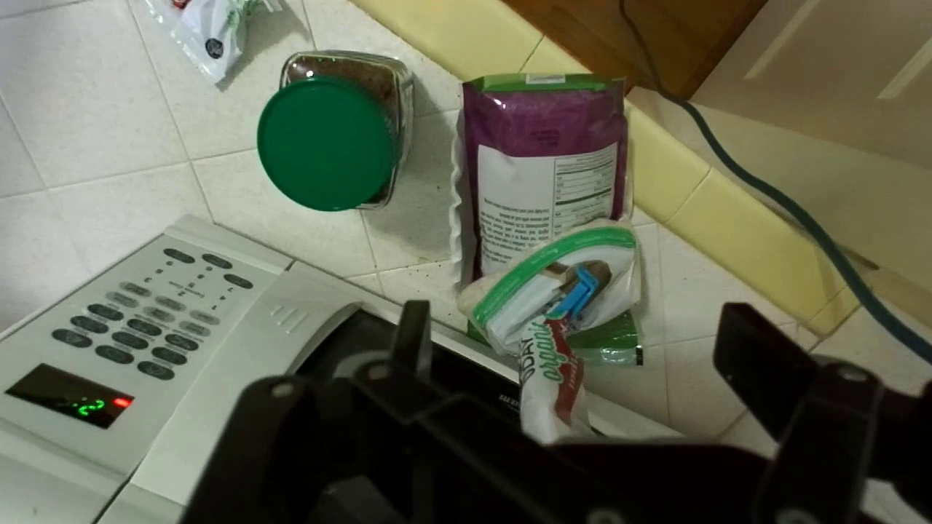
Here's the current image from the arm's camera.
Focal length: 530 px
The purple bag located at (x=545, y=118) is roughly 10 centimeters across.
